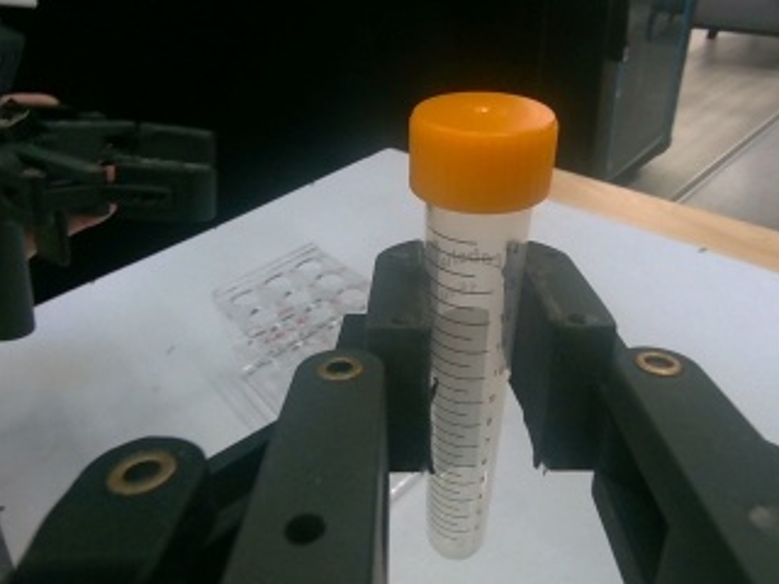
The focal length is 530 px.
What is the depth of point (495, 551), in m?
0.26
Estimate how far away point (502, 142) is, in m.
0.06
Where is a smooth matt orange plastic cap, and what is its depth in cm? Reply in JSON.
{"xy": [483, 135], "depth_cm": 6.2}
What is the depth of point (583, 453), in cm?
7.9
